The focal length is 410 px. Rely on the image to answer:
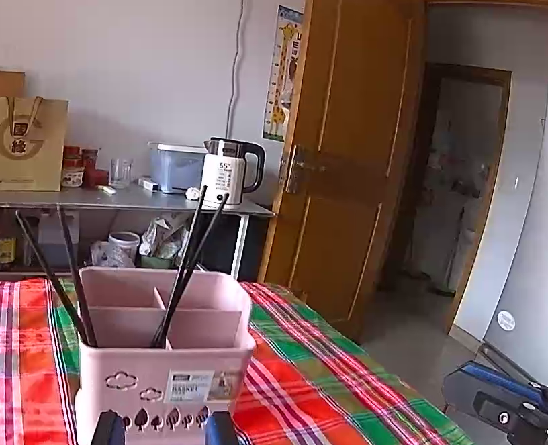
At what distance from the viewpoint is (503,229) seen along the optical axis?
2.617m

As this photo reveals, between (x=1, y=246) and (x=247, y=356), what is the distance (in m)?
1.346

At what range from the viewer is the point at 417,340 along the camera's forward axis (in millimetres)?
2635

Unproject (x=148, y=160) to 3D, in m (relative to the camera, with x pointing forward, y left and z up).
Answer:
(1.666, 0.507, 0.270)

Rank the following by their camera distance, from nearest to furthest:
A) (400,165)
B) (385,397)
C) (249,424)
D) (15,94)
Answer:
(249,424) < (385,397) < (15,94) < (400,165)

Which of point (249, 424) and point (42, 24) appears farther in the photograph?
point (42, 24)

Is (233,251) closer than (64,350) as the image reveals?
No

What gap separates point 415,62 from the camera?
6.208 feet

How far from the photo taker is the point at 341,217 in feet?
5.900

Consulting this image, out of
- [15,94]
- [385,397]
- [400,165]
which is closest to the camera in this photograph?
[385,397]

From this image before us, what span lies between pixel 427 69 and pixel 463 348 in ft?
7.324

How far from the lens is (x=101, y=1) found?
1.408 meters

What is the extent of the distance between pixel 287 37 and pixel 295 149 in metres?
0.747

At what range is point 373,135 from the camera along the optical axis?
5.896 feet

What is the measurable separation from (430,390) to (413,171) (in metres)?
1.967

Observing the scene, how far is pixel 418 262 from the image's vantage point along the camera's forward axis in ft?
12.585

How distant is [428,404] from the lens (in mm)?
503

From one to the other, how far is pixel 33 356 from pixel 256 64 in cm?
172.3

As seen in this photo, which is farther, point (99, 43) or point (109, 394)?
point (99, 43)

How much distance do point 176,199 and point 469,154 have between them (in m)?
3.284

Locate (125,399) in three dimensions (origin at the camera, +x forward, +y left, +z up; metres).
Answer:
(0.292, 0.117, -0.140)

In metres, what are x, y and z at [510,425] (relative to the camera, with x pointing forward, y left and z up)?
(0.153, -0.117, -0.082)

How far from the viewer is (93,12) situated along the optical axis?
4.610ft
